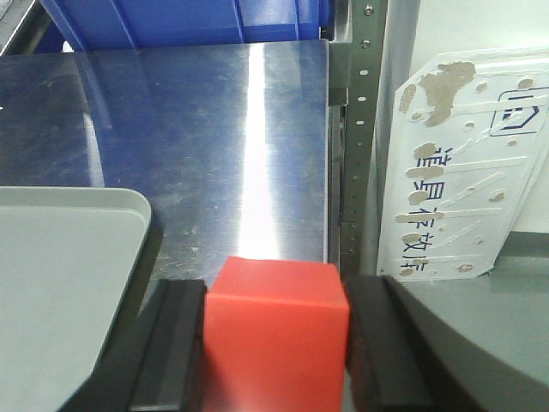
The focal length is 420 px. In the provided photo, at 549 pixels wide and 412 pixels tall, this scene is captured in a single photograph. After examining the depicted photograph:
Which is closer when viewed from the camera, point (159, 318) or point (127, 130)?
point (159, 318)

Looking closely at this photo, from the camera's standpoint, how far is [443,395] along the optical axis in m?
0.073

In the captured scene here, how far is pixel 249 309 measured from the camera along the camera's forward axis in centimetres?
9.7

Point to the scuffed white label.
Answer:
(463, 172)

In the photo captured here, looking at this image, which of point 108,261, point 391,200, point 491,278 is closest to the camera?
point 108,261

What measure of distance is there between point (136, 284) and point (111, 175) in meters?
0.120

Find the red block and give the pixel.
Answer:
(276, 330)

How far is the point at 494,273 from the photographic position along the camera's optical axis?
1138 millimetres

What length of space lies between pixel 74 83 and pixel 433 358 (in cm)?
50.2

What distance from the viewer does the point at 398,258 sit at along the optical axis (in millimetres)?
1082

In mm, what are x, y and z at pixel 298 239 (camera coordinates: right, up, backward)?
(17, -36, -315)

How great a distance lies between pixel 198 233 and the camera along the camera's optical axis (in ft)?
1.069

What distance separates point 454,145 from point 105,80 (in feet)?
2.104

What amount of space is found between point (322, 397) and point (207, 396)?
27mm

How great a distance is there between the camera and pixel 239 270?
11.7 centimetres

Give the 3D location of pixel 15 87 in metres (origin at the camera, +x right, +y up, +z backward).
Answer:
(-0.297, 0.119, -0.487)

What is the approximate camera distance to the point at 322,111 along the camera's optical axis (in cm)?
41.3

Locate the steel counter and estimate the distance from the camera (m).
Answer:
(215, 129), 0.407 m

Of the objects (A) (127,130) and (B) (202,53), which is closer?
(A) (127,130)

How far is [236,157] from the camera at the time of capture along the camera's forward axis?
0.378 m
